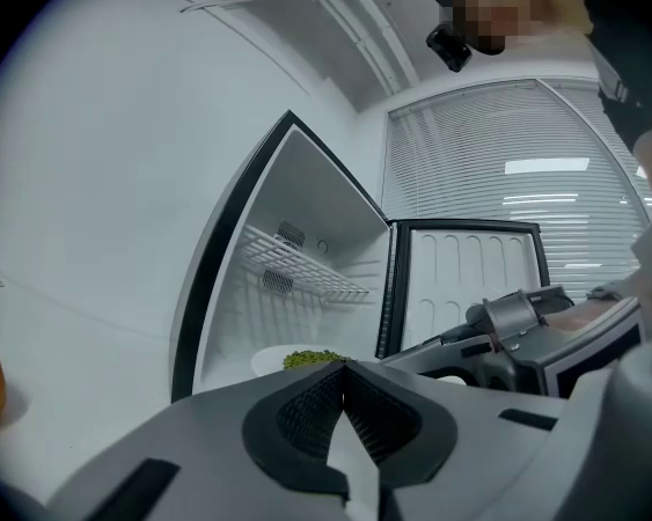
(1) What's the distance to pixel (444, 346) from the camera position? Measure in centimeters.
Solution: 10.1
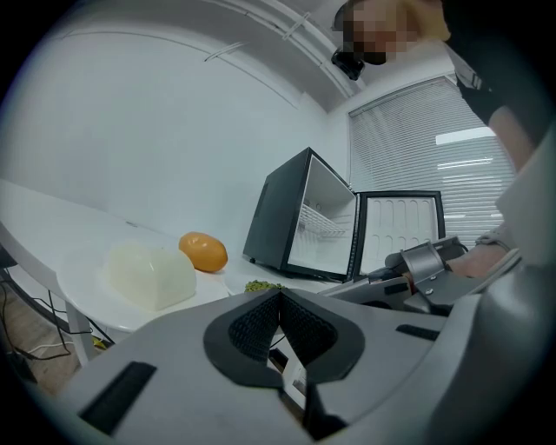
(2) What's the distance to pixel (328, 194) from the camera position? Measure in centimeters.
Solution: 68.7
